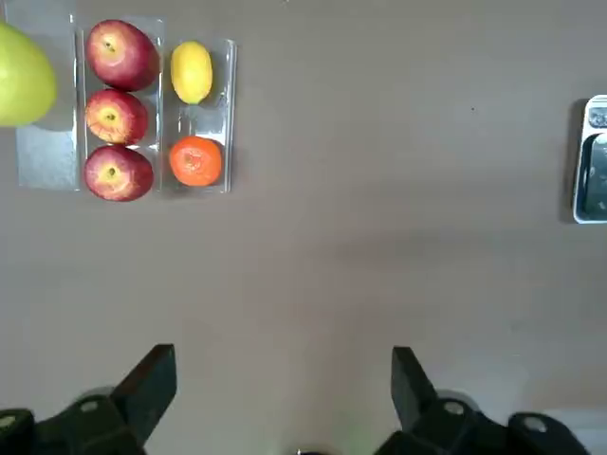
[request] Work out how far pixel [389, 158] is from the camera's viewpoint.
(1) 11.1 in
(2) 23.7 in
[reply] (2) 23.7 in
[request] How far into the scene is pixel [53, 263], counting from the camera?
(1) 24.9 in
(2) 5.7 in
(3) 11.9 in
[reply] (1) 24.9 in
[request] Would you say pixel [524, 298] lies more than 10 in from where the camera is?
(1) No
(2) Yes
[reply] (2) Yes
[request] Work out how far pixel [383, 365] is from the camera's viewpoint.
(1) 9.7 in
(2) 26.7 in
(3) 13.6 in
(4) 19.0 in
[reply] (2) 26.7 in
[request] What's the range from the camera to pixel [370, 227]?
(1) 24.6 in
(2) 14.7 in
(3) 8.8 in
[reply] (1) 24.6 in
